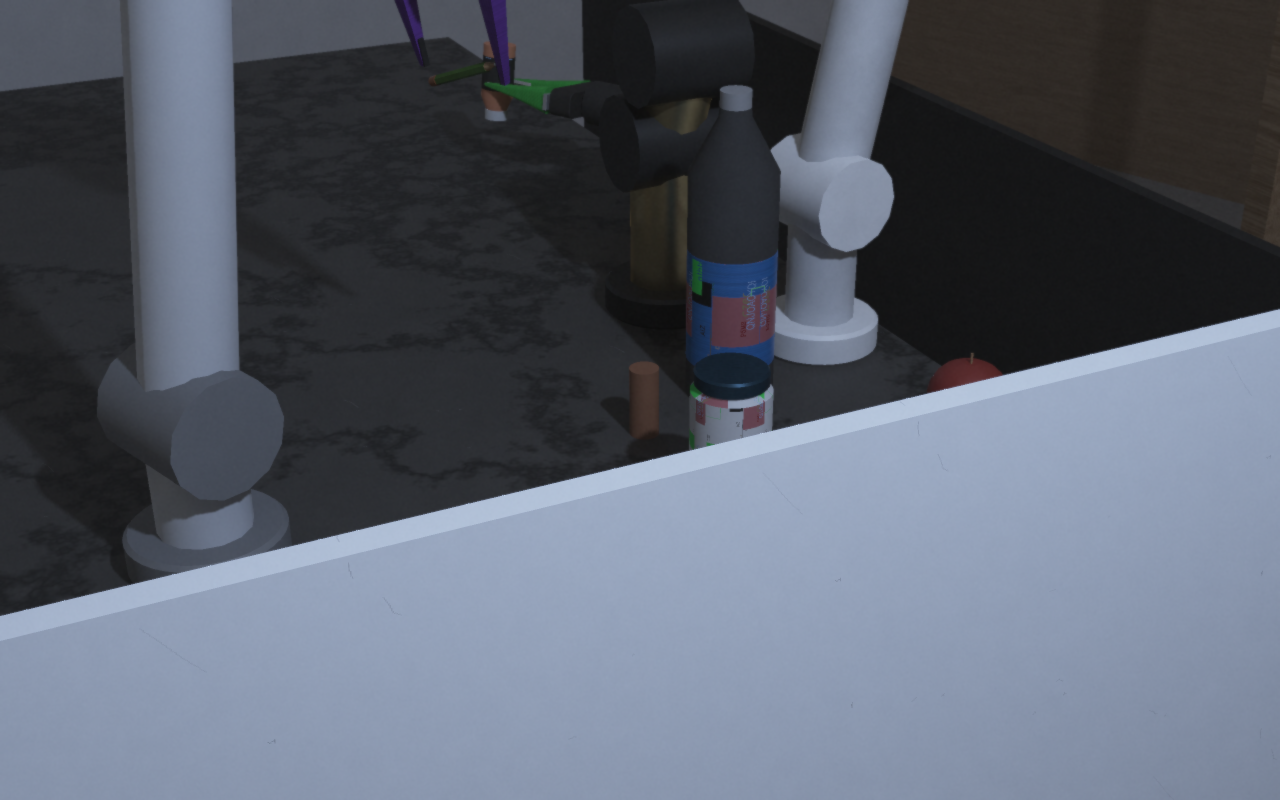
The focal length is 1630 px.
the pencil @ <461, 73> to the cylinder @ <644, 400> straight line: 1.2 feet.
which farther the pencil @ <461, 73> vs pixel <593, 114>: Pixel <593, 114>.
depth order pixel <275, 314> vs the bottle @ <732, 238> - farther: Pixel <275, 314>.
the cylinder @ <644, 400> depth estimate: 5.1 feet.
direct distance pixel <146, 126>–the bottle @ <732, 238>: 1.9 feet.
